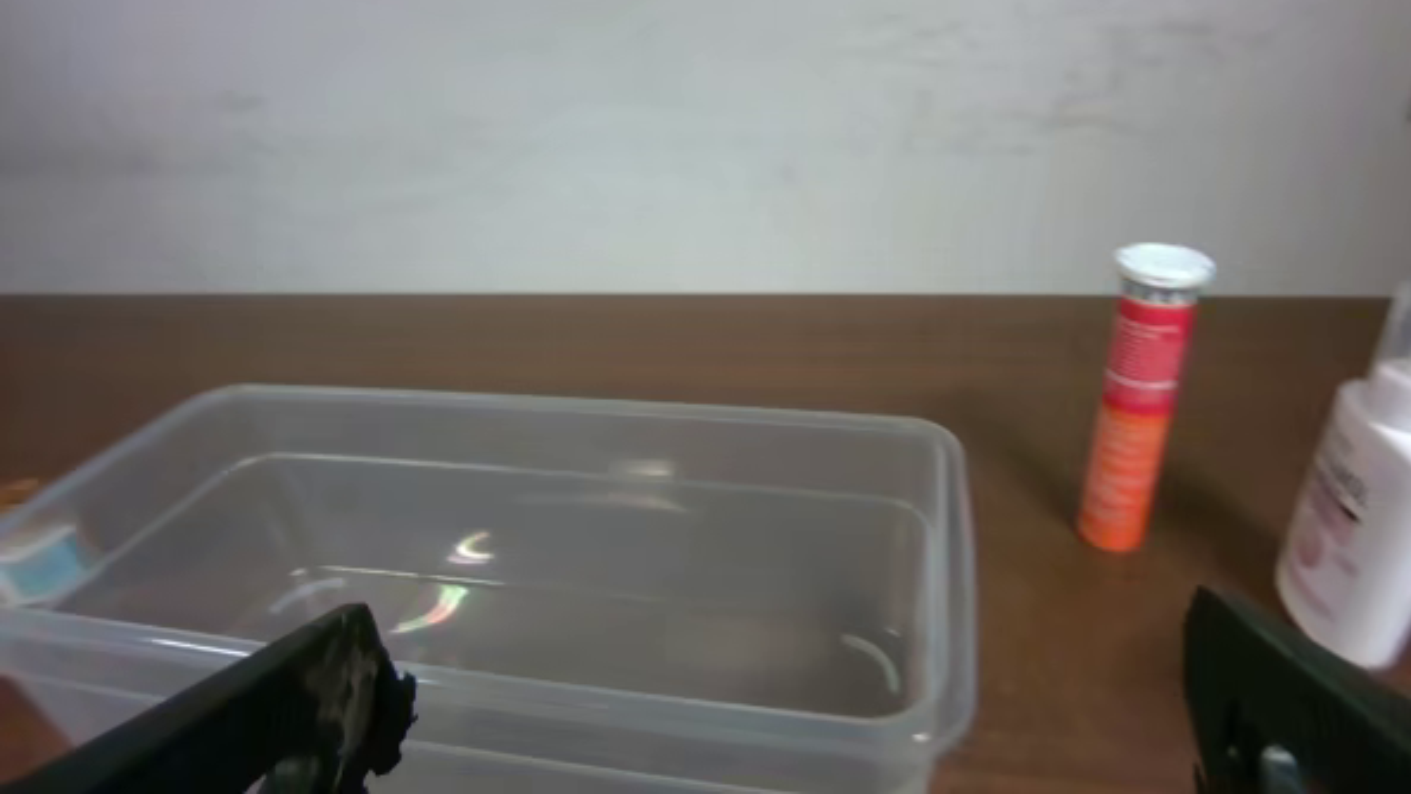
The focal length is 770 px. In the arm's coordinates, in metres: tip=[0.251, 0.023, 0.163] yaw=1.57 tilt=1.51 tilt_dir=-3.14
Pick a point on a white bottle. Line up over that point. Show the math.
White bottle: at (1395, 483)
Going straight down, the gripper lands: below the image
Offset right in the image ≈ 0.206 m
Offset up in the image ≈ 0.137 m
Image right, in the arm's axes = (cos(yaw), sin(yaw)) = (cos(1.57), sin(1.57)) = (0.001, 1.000)
Image up, in the arm's axes = (-sin(yaw), cos(yaw)) = (-1.000, 0.001)
Move = offset right × image right + offset up × image up = 0.206 × (0.001, 1.000) + 0.137 × (-1.000, 0.001) = (-0.137, 0.206) m
New position = tip + move = (0.251, 0.023) + (-0.137, 0.206) = (0.114, 0.229) m
Length of the move = √((-0.137)² + 0.206²) = 0.247 m
Lined up to begin with (within 0.02 m)? 0.247 ≥ 0.02, so no
